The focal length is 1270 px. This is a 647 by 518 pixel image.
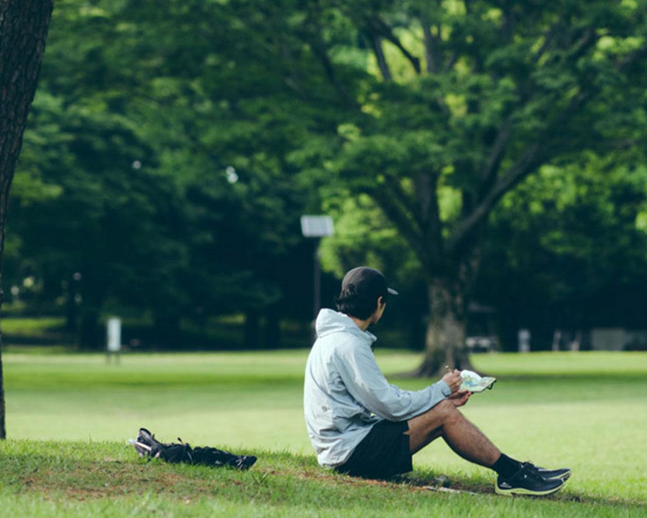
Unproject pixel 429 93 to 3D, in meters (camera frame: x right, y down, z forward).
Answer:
(2.42, -3.77, 28.87)

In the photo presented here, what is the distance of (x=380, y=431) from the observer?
8944mm

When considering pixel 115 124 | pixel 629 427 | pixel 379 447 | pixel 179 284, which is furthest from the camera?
pixel 179 284

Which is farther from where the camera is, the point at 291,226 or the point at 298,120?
the point at 291,226

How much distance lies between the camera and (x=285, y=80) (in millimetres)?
31749

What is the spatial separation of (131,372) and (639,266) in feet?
108

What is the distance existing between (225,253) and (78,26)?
4192 centimetres

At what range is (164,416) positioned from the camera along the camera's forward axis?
70.0 ft

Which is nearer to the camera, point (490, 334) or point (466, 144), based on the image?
point (466, 144)

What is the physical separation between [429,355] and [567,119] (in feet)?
23.9

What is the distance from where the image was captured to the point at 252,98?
3186cm

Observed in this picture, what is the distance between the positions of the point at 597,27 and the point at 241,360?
2978cm

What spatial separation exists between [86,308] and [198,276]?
279 inches

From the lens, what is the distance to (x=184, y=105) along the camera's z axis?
31.7 meters

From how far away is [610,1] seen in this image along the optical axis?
27.4m

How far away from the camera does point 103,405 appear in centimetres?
2423

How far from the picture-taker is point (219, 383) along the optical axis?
3292 cm

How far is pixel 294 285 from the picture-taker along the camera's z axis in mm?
75416

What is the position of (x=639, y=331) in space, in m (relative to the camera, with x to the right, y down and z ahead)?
(17.00, 3.90, 67.85)

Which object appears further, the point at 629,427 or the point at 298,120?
the point at 298,120

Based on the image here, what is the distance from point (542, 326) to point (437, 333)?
1474 inches

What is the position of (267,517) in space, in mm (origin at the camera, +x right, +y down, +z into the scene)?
(-313, 1459, 7253)

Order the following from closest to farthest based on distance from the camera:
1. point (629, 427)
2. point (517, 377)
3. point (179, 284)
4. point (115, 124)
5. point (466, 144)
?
1. point (629, 427)
2. point (466, 144)
3. point (517, 377)
4. point (115, 124)
5. point (179, 284)
